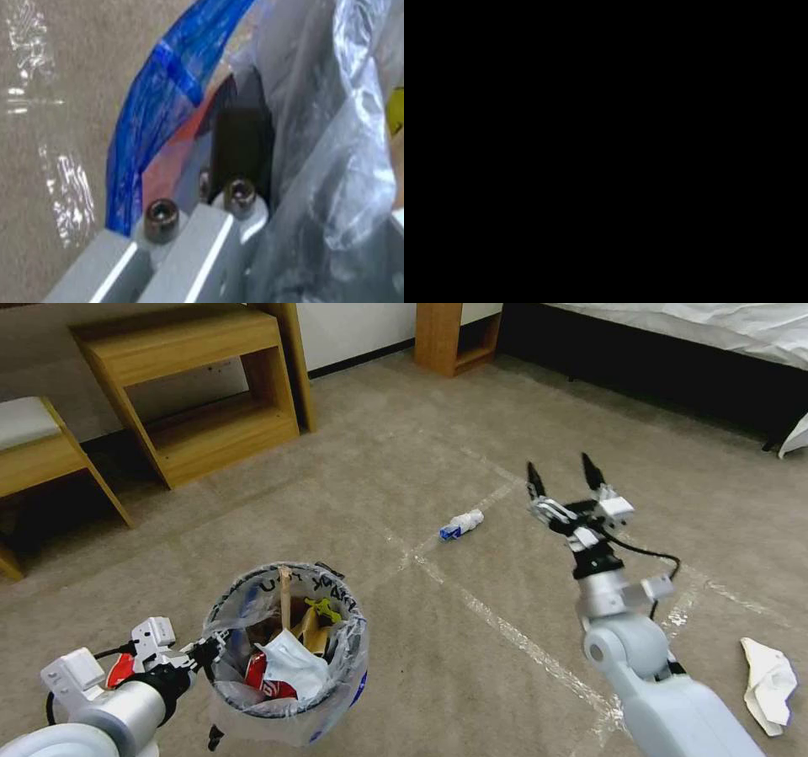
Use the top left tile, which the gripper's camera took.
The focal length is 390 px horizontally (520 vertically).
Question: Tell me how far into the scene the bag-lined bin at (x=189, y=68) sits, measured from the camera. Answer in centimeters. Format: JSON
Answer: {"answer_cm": 18.0}

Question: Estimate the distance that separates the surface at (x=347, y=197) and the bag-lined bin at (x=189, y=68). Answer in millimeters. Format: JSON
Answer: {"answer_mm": 98}

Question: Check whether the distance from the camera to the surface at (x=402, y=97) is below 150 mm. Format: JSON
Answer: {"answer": false}

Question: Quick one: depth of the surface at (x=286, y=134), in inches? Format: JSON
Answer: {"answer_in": 4.9}

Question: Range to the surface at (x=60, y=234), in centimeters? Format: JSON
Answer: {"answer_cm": 43.8}

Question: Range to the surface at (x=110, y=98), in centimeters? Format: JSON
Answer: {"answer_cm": 49.9}

